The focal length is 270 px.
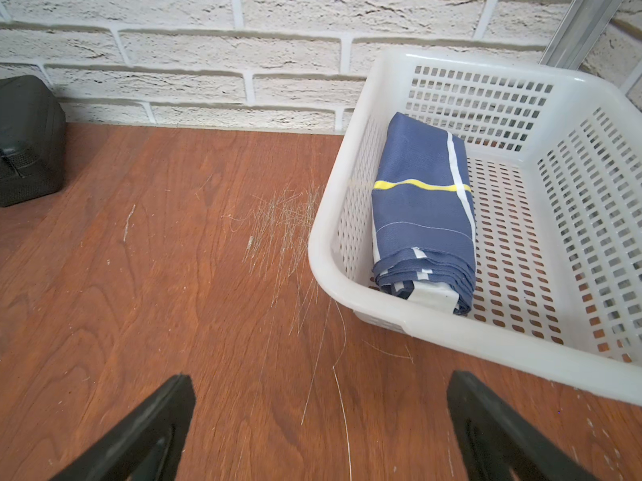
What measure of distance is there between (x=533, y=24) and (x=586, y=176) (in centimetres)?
20.4

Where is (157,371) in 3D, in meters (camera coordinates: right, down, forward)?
(-0.129, 0.097, 0.217)

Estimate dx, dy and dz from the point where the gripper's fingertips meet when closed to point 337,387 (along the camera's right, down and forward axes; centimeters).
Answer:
(1.1, 5.7, 11.7)

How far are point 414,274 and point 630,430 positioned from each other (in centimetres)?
18.9

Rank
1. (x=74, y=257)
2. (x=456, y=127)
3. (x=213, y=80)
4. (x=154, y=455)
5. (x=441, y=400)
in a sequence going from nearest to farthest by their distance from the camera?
1. (x=154, y=455)
2. (x=441, y=400)
3. (x=74, y=257)
4. (x=456, y=127)
5. (x=213, y=80)

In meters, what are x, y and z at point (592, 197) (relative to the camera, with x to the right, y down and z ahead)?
(0.278, -0.041, 0.270)

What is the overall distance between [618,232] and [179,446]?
350mm

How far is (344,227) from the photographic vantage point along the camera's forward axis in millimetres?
199

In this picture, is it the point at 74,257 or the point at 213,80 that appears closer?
the point at 74,257

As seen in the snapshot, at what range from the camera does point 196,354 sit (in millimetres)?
225

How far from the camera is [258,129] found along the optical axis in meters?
0.459

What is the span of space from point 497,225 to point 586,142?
0.127m

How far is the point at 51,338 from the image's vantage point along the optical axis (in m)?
0.232

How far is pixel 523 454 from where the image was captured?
63mm

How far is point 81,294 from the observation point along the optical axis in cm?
25.5

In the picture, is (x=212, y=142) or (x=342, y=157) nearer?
(x=342, y=157)

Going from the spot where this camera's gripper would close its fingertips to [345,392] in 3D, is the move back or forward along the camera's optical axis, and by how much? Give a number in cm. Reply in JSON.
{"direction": "forward", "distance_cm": 11.5}

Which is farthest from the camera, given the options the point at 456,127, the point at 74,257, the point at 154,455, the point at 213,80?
the point at 213,80

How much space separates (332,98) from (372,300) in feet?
1.189

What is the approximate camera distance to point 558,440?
0.192m

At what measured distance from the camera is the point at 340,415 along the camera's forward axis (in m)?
0.201

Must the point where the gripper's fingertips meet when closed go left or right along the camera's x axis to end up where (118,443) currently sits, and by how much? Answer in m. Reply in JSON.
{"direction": "left", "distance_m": 0.051}

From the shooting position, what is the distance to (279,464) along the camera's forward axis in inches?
7.28

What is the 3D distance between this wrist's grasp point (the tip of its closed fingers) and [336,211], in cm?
11.0

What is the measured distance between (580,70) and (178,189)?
1.761 feet

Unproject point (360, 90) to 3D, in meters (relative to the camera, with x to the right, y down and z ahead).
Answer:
(0.060, -0.213, 0.406)
